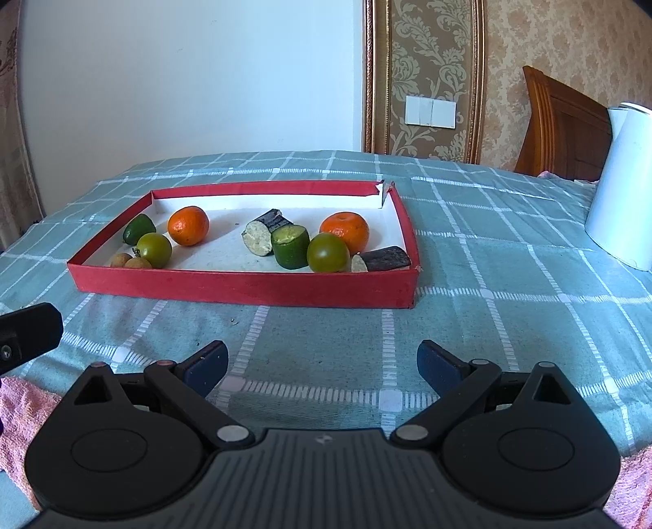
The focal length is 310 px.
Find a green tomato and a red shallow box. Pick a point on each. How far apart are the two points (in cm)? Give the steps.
Green tomato: at (329, 254), depth ≈ 23.5 cm
Red shallow box: at (218, 281), depth ≈ 20.4 cm
Offset across the image ≈ 8.0 cm
Depth offset = 23.5 - 20.4 = 3.1 cm
Total distance = sqrt(offset across the image^2 + depth offset^2) = sqrt(8.0^2 + 3.1^2) = 8.6 cm
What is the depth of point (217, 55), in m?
0.68
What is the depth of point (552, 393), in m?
0.07
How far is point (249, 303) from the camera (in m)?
0.22
